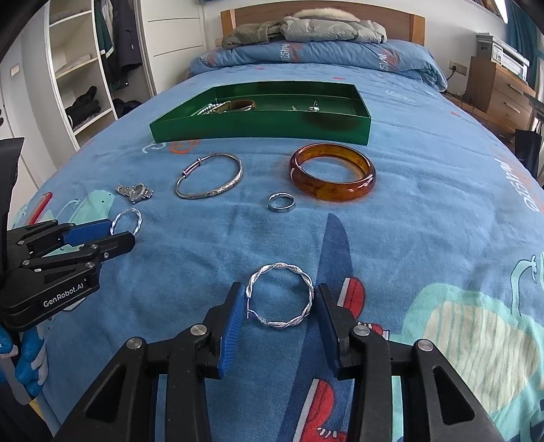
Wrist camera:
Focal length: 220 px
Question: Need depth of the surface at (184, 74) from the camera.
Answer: 1.360 m.

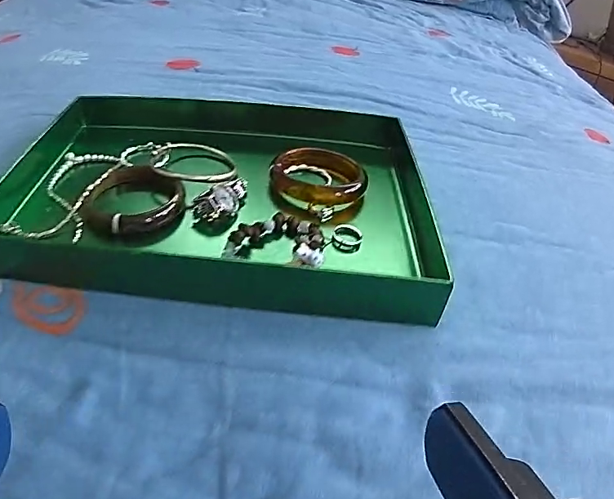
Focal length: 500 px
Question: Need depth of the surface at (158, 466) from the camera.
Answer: 0.203 m.

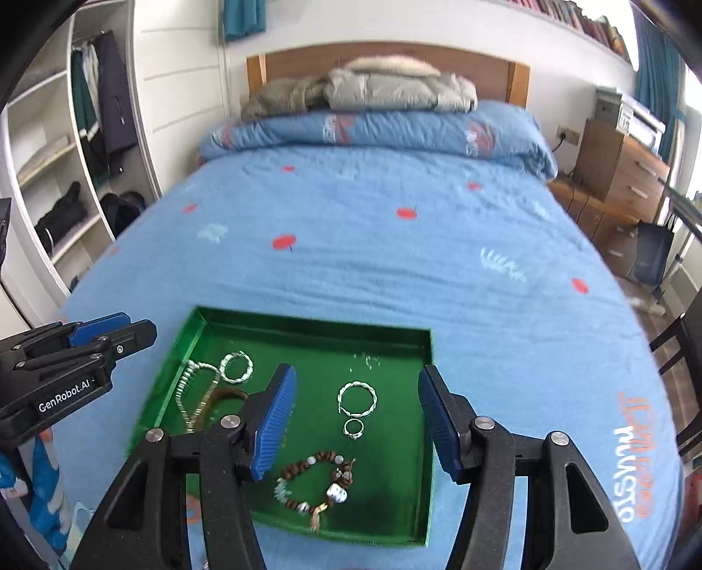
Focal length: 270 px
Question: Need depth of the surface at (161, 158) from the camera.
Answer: 0.950 m.

